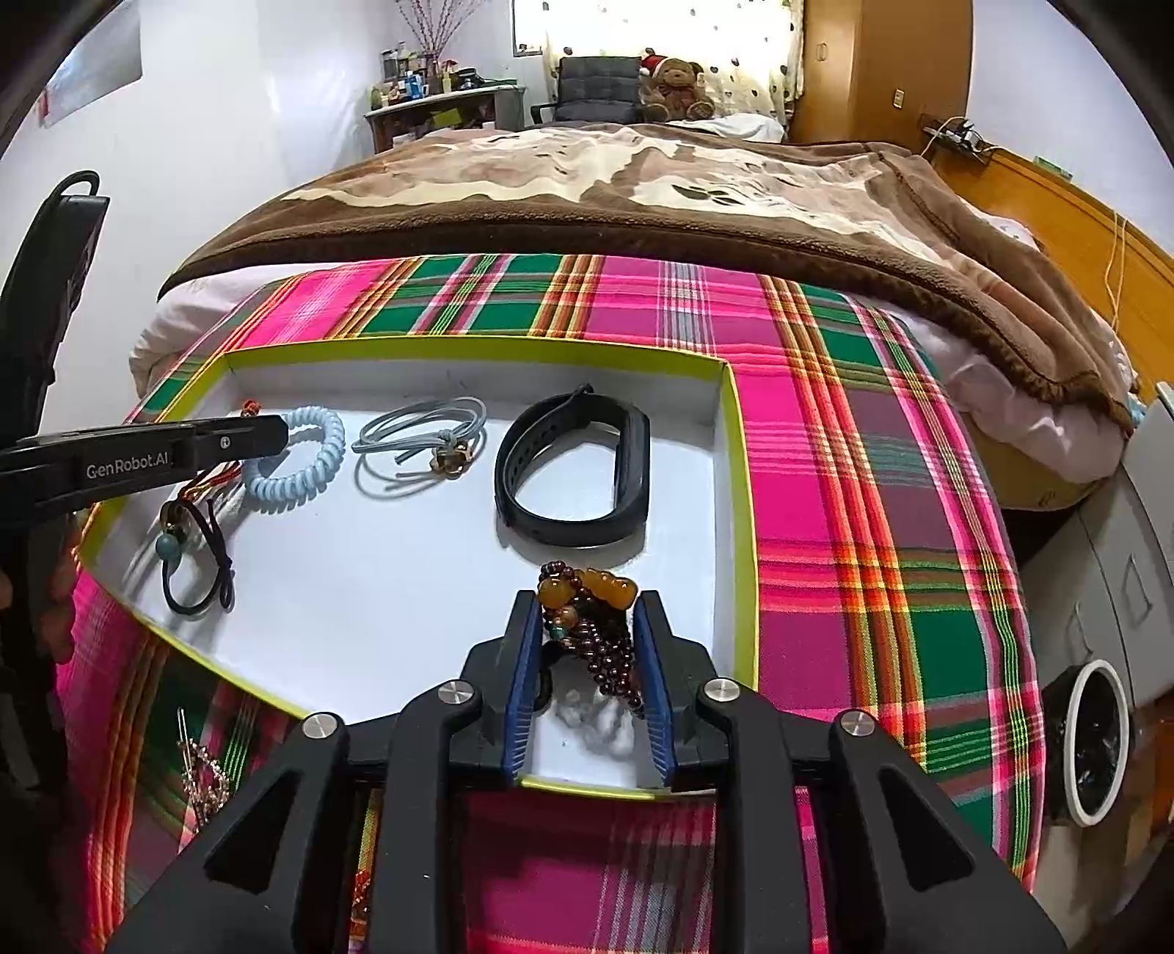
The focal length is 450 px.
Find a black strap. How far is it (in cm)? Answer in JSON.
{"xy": [556, 415], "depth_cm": 17.0}
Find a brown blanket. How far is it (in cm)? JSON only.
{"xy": [850, 216], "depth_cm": 69.8}
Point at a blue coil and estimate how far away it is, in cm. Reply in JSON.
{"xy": [295, 488], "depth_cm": 16.1}
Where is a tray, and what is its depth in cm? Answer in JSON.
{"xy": [368, 591], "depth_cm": 14.0}
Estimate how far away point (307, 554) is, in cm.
14.8
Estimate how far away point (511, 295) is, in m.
0.264
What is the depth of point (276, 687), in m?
0.115
